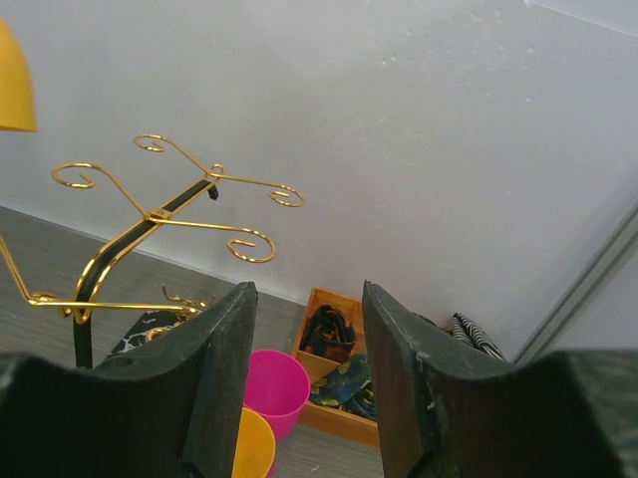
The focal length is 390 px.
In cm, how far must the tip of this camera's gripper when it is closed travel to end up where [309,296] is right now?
64.6

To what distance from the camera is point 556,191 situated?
61.8 centimetres

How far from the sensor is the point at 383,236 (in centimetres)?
70.7

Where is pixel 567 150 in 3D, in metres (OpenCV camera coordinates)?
(0.384, -0.140, 0.586)

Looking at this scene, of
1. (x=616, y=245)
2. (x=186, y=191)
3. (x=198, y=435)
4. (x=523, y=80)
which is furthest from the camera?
(x=616, y=245)

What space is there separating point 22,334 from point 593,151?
0.885m

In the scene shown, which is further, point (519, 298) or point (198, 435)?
point (519, 298)

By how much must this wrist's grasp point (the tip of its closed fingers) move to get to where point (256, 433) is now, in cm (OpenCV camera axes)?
(-5.3, 16.7, 23.0)

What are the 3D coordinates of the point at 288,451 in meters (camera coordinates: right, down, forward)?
(-0.033, 0.279, 0.521)

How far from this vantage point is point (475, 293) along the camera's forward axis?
28.90 inches

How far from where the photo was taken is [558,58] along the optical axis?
1.742 ft

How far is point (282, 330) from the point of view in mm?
706

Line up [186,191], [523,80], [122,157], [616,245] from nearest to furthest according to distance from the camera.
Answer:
[186,191] < [523,80] < [616,245] < [122,157]

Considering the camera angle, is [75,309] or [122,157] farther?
[122,157]

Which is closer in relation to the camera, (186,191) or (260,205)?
(186,191)

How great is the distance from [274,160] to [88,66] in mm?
342

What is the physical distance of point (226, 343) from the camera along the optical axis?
0.332 feet

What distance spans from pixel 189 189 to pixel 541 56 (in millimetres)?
506

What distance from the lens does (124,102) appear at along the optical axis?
0.660 metres

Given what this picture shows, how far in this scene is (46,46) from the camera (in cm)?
63.4

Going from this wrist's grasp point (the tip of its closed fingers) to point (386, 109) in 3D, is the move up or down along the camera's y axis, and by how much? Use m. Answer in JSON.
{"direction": "up", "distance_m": 0.225}

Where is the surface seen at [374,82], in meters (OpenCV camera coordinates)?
(0.091, -0.242, 0.585)

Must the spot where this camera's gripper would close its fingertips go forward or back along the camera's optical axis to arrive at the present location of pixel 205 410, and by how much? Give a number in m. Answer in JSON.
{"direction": "back", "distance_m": 0.066}

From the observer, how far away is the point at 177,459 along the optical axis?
0.236 feet

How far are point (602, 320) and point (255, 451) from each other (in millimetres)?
586

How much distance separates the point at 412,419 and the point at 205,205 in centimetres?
70.2

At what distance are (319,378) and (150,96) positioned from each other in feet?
1.774
